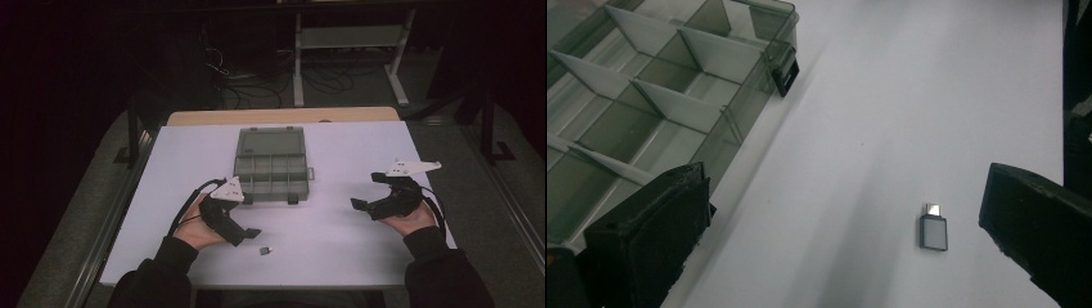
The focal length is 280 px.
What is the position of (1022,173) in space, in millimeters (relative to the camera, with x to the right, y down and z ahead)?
(56, 5, 77)

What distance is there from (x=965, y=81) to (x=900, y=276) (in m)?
0.159

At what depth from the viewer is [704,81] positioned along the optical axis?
21.7 centimetres

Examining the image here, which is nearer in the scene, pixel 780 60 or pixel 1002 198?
pixel 1002 198

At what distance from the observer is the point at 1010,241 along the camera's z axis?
0.254 ft

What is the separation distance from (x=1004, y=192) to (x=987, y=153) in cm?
13.1

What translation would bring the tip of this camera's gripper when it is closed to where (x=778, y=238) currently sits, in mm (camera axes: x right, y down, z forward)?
(-34, 43, 53)

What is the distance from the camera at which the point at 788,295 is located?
0.153 metres

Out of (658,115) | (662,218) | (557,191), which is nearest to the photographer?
(662,218)

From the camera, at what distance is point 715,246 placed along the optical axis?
164 millimetres

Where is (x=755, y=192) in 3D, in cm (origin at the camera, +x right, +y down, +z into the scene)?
(-4.1, 2.5, 17.9)

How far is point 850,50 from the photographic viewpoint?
236mm

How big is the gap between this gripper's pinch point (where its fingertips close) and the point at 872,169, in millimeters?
78

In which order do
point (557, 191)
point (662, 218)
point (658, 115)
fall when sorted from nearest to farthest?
point (662, 218)
point (557, 191)
point (658, 115)

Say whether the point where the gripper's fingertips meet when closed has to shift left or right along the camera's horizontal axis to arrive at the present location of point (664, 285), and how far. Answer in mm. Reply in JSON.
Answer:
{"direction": "left", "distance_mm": 45}

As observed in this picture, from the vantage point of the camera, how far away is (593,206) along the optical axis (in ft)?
0.552

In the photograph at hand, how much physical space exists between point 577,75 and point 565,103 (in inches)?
1.16

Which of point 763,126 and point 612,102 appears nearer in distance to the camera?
point 612,102

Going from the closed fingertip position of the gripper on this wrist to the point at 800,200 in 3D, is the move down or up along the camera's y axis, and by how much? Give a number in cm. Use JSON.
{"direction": "down", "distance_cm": 2.2}

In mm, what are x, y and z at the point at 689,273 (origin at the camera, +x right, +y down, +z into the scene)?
(-73, 68, 157)

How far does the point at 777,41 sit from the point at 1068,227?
17.6 centimetres

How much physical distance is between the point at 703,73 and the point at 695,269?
0.145 m

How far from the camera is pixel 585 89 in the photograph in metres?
0.208

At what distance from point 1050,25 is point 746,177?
0.297 m

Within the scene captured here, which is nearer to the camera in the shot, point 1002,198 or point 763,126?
point 1002,198

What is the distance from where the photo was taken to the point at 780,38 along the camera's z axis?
0.189 m

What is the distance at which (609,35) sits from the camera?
0.207 m
